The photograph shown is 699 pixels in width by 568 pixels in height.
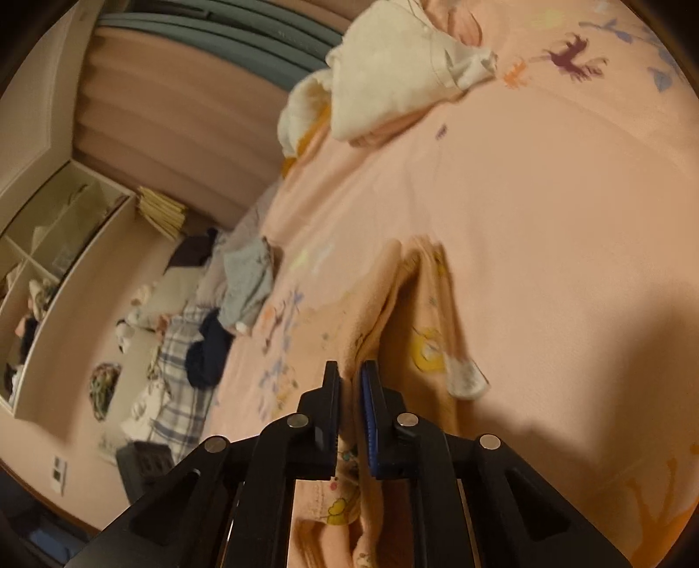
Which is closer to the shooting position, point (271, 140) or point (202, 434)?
point (202, 434)

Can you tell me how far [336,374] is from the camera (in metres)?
0.114

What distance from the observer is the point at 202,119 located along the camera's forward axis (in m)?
1.052

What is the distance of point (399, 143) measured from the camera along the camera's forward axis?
34.5 centimetres

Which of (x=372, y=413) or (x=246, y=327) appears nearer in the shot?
(x=372, y=413)

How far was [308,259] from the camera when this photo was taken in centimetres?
47.0

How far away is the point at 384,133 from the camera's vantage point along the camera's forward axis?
0.384 m

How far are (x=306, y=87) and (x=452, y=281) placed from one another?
68.0cm

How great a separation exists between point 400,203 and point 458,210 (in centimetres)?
9.7

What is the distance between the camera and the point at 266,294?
66.4cm

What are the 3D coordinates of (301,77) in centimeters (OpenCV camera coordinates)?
(-21.2, -101.7, 90.7)

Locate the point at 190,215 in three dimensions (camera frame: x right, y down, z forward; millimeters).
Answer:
(-1086, -579, 1555)

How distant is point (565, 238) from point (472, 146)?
145 millimetres

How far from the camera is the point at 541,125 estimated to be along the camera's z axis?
0.420ft

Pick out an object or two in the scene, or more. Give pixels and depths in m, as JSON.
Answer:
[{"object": "peach garment", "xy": [419, 323], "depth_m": 0.149}]

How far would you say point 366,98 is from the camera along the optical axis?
1.063 feet

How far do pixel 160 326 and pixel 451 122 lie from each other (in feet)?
4.451

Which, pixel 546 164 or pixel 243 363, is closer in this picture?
pixel 546 164
